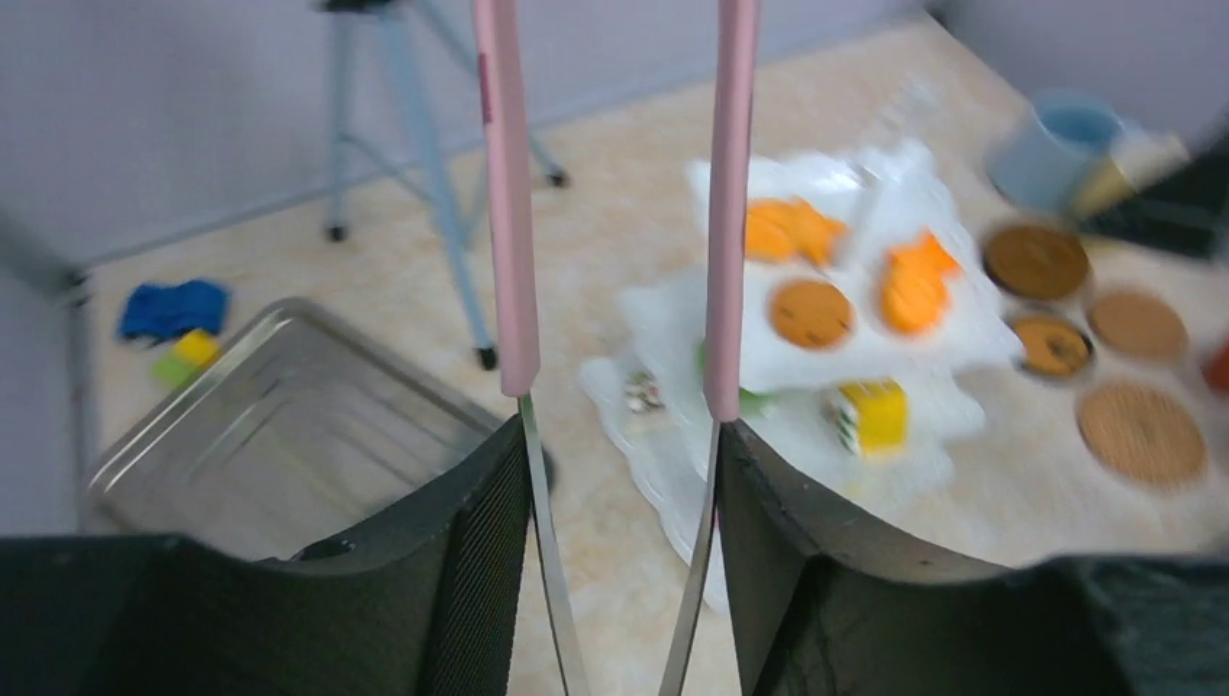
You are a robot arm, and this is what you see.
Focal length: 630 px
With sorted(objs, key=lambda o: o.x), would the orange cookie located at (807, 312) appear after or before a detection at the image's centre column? After
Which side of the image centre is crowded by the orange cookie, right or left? Right
